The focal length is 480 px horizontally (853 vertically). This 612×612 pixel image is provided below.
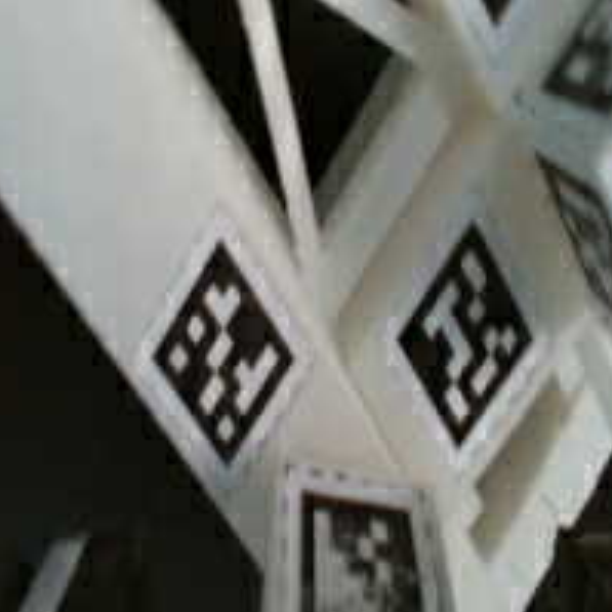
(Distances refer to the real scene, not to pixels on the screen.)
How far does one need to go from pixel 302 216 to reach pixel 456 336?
1.47 inches

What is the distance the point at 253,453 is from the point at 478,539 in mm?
135

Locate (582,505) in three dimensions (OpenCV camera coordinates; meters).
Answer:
(0.123, 0.050, 0.213)

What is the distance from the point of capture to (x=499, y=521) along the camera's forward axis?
20.3 centimetres

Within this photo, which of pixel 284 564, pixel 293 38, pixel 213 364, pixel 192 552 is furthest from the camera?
pixel 192 552

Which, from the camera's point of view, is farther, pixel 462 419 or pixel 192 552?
pixel 192 552

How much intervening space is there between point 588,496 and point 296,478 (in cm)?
17.7

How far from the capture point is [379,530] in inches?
3.60

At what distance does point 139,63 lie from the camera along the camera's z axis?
0.09 metres

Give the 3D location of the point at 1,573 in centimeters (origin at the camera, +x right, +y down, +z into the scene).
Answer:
(-13.4, 6.7, 21.8)

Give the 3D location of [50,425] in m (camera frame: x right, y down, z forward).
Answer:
(-0.106, 0.028, 0.205)

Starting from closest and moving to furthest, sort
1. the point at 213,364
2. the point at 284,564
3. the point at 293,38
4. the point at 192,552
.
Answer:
the point at 284,564
the point at 213,364
the point at 293,38
the point at 192,552

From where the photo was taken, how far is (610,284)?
0.283 ft

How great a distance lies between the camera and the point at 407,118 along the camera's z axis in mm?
106

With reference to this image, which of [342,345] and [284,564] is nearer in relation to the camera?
[284,564]

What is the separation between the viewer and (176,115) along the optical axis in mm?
96

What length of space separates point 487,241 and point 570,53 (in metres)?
0.03

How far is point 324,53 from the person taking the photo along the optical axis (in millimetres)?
180

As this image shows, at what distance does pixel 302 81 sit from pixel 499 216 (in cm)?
9.7

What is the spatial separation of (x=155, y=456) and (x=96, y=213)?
0.12m

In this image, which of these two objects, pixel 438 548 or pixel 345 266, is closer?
pixel 438 548

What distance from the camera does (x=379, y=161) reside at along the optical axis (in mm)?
108

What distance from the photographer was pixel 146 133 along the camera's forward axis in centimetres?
9.6
